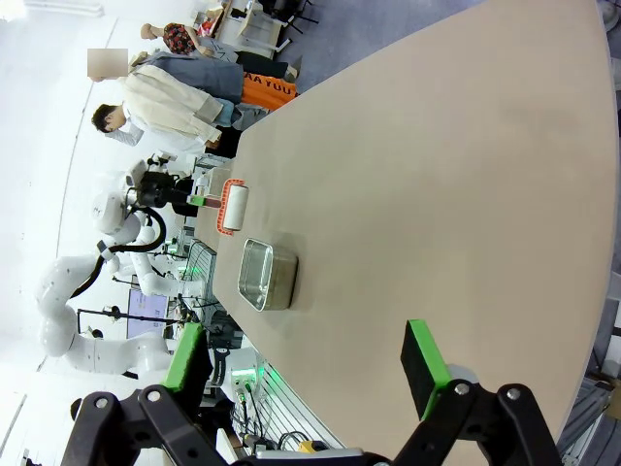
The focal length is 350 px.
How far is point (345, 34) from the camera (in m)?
2.63
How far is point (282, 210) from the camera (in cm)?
75.6
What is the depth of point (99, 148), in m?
4.40
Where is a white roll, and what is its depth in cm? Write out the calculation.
Location: (238, 194)
Edges: (231, 229), (240, 185)
Size in pixels = √((240 - 231)² + (229 - 185)²) = 45 px
Actual size ≈ 10.4 cm
Distance = focal length × actual size / size in pixels = 350 × 10.4 / 45 = 80.9 cm
